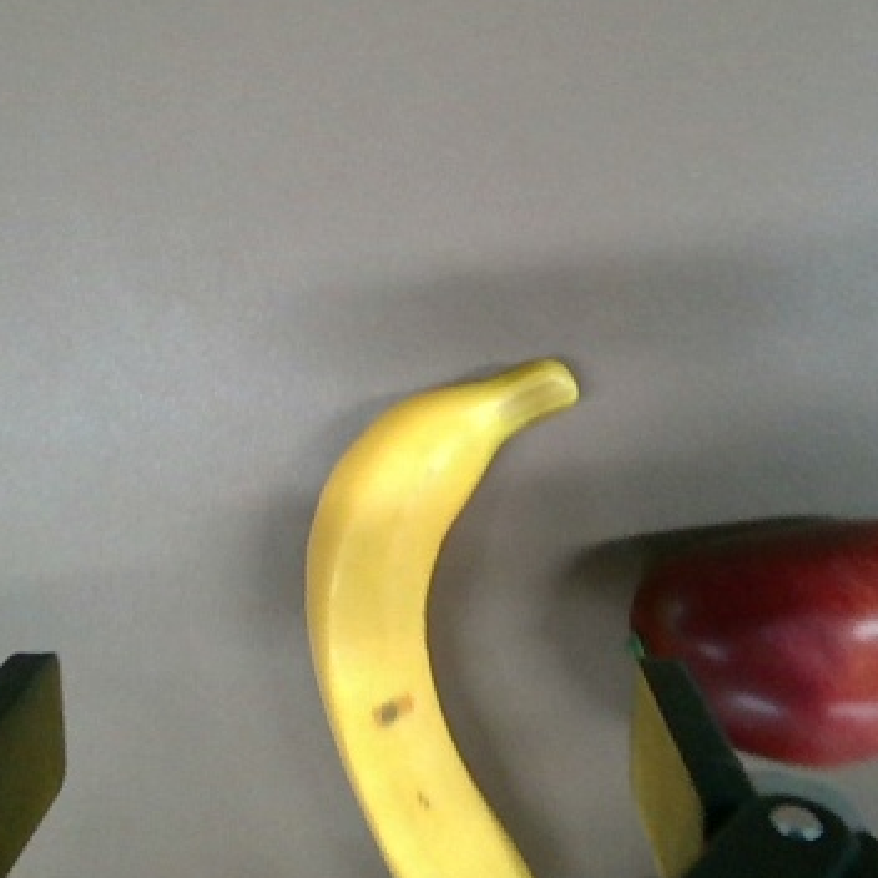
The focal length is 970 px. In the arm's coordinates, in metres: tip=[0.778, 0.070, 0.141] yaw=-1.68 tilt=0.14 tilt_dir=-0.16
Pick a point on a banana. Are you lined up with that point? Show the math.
Banana: pixel (412, 672)
Where the gripper would land: (368, 585)
Offset right in the picture ≈ 0.013 m
Offset up in the picture ≈ -0.025 m
Picture right, in the arm's axes = (cos(yaw), sin(yaw)) = (cos(-1.68), sin(-1.68)) = (-0.109, -0.994)
Picture up, in the arm's axes = (-sin(yaw), cos(yaw)) = (0.994, -0.109)
Move = offset right * picture right + offset up * picture up = 0.013 * (-0.109, -0.994) + (-0.025) * (0.994, -0.109) = (-0.026, -0.010) m
Target = tip + move = (0.778, 0.070) + (-0.026, -0.010) = (0.752, 0.060) m
Length of the move = sqrt((-0.026)^2 + (-0.010)^2) = 0.028 m
Lined up (within 0.02 m)? 0.028 >= 0.02, so no
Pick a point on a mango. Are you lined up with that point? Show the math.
Mango: pixel (851, 634)
Where the gripper would land: (368, 585)
Offset right in the picture ≈ 0.128 m
Offset up in the picture ≈ -0.012 m
Picture right, in the arm's axes = (cos(yaw), sin(yaw)) = (cos(-1.68), sin(-1.68)) = (-0.109, -0.994)
Picture up, in the arm's axes = (-sin(yaw), cos(yaw)) = (0.994, -0.109)
Move = offset right * picture right + offset up * picture up = 0.128 * (-0.109, -0.994) + (-0.012) * (0.994, -0.109) = (-0.026, -0.126) m
Target = tip + move = (0.778, 0.070) + (-0.026, -0.126) = (0.752, -0.056) m
Length of the move = sqrt((-0.026)^2 + (-0.126)^2) = 0.129 m
Lined up (within 0.02 m)? 0.129 >= 0.02, so no
